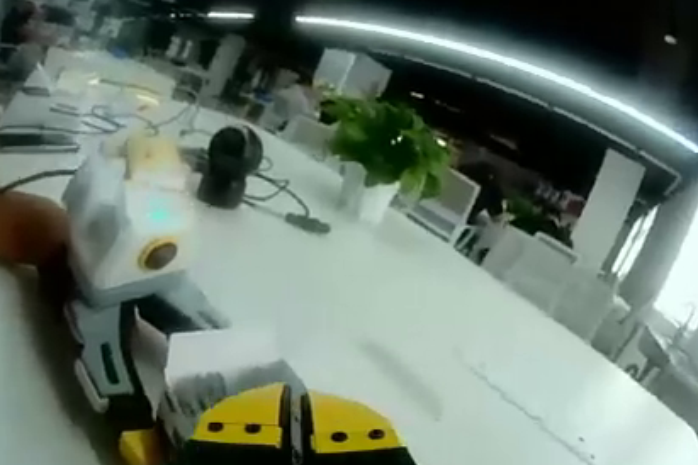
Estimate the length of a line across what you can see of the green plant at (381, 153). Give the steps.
True size ≈ 20.6 cm
Endpoints: (375, 184), (393, 102)
Size in pixels = √((393 − 375)² + (184 − 102)²) = 84 px
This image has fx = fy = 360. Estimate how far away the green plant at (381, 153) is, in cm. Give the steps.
Depth = focal length × true size / size in pixels = 360 × 20.6 / 84 = 88.3 cm
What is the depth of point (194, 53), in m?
4.672
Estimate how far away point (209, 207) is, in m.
0.577
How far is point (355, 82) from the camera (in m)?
4.896
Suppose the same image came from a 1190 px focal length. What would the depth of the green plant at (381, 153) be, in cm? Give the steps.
Depth = focal length × true size / size in pixels = 1190 × 20.6 / 84 = 291.8 cm
